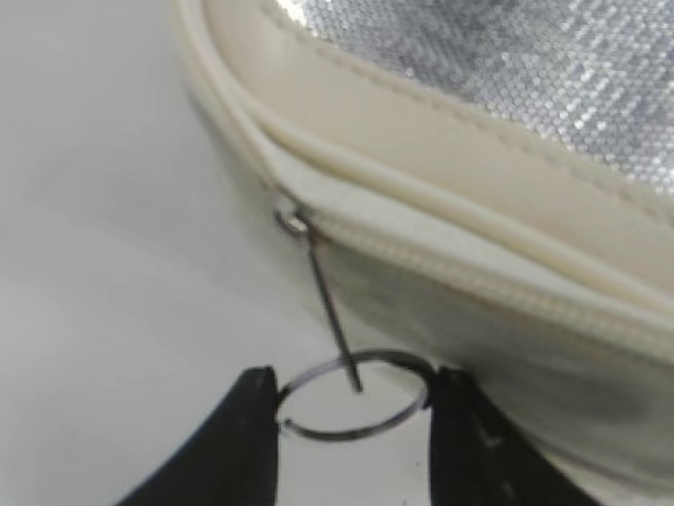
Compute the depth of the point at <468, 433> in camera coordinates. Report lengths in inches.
Roughly 3.7 inches.

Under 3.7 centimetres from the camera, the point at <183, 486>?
No.

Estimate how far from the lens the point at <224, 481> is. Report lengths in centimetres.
Roughly 8.2 centimetres.

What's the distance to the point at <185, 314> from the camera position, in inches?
Roughly 7.8 inches.

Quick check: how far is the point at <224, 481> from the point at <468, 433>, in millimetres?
Roughly 35 millimetres.

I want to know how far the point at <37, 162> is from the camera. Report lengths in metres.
Roughly 0.228 metres.

